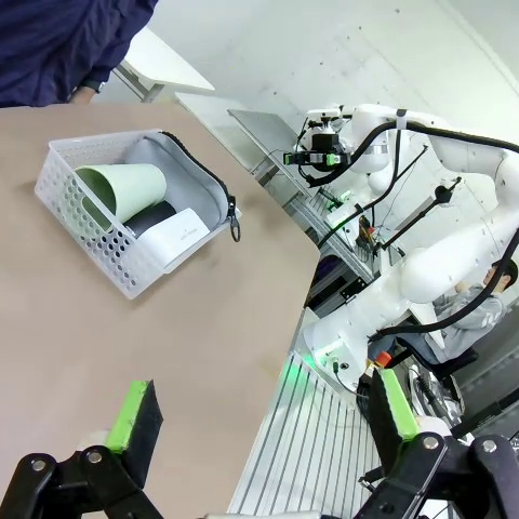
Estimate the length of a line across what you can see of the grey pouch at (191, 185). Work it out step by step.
Physical span ~ 8.1 cm
Opposite edges: (173, 206), (207, 169)
Apparent span = sqrt((207 - 173)**2 + (206 - 169)**2) = 50 px
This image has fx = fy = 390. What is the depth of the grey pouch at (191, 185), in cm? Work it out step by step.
Distance = focal length * physical span / apparent span = 390 * 8.1 / 50 = 63.2 cm
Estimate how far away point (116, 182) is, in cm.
47.9
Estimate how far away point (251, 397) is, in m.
0.51
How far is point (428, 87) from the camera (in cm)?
244.8
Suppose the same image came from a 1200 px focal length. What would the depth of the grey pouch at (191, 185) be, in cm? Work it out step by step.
Distance = focal length * physical span / apparent span = 1200 * 8.1 / 50 = 194.4 cm
